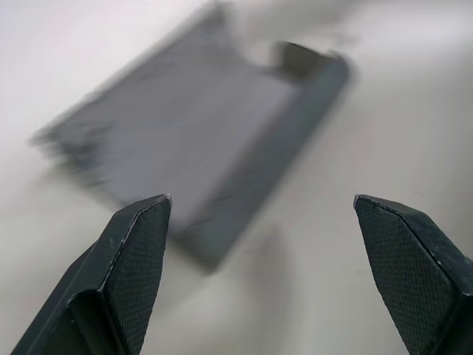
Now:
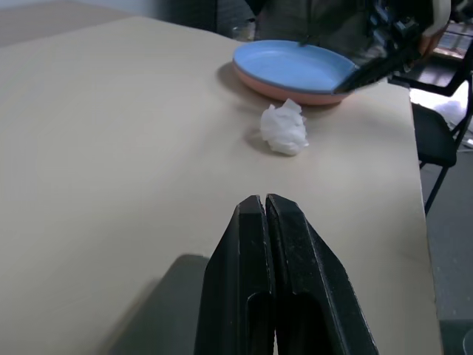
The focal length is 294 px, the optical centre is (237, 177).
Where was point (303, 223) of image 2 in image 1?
on the gripper
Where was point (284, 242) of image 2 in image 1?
on the gripper
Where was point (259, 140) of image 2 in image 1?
out of view
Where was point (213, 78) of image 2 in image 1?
out of view
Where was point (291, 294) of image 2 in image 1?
on the gripper
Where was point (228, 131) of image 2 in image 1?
out of view
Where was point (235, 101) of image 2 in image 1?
out of view
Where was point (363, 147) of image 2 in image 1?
out of view
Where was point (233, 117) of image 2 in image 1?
out of view
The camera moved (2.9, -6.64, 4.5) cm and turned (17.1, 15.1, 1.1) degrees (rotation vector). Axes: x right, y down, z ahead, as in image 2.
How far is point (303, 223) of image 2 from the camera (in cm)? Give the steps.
In image 1: it moves with the camera, so can't triangulate
Depth by eye ≈ 7.4 cm
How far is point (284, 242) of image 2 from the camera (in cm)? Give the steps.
In image 1: it moves with the camera, so can't triangulate
Depth by eye ≈ 6.8 cm
